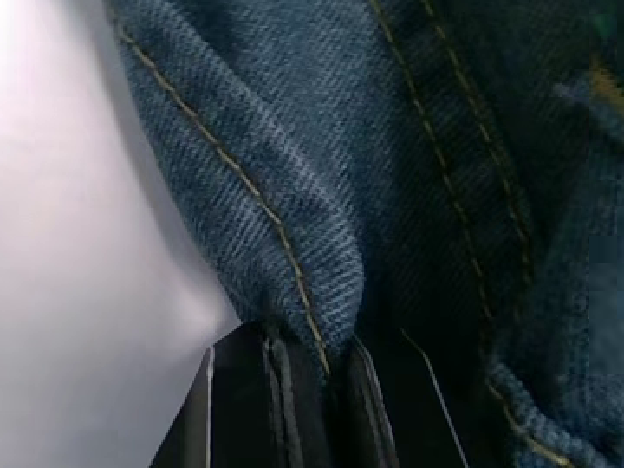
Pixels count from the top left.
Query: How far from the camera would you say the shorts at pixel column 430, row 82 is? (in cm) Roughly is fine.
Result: 10cm
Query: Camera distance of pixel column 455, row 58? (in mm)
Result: 100mm
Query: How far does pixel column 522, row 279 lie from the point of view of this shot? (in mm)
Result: 91mm
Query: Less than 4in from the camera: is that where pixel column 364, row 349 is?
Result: yes
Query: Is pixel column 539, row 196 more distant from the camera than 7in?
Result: no
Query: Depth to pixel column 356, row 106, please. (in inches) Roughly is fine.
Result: 4in
